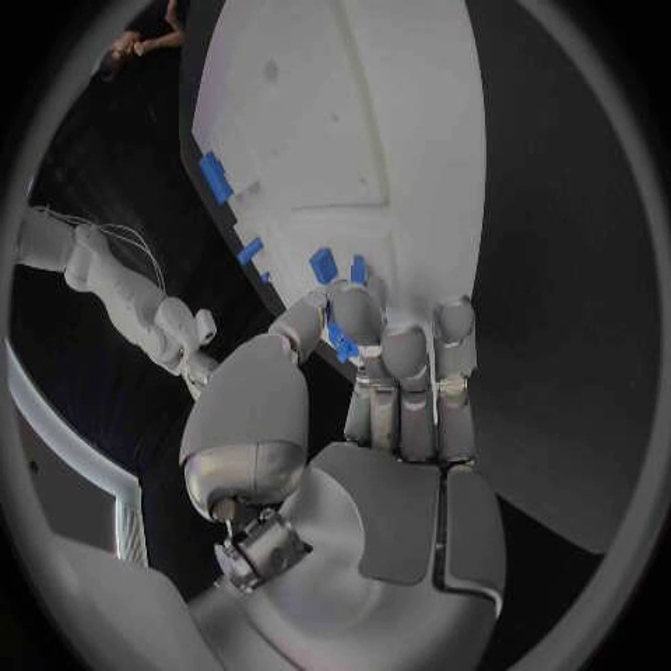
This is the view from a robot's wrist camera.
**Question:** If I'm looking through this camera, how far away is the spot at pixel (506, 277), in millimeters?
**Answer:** Close to 76 millimeters.

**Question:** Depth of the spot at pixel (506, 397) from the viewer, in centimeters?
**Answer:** About 12.3 centimeters from the camera.

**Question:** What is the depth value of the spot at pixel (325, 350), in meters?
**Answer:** Approximately 0.466 meters.

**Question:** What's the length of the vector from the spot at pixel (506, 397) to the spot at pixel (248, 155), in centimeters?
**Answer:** That's roughly 29.6 centimeters.

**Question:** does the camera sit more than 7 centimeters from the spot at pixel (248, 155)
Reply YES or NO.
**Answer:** YES

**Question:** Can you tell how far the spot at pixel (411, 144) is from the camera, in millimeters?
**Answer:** Around 67 millimeters.

